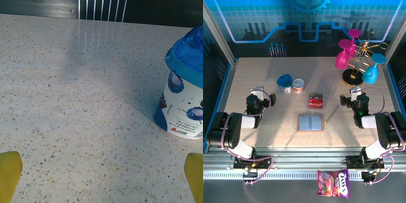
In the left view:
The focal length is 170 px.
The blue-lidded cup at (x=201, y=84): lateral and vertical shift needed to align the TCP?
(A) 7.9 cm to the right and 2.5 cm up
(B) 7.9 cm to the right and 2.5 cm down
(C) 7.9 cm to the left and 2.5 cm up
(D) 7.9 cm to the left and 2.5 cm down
(A) 7.9 cm to the right and 2.5 cm up
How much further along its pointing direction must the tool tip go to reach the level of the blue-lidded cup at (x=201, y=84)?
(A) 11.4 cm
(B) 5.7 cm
(B) 5.7 cm
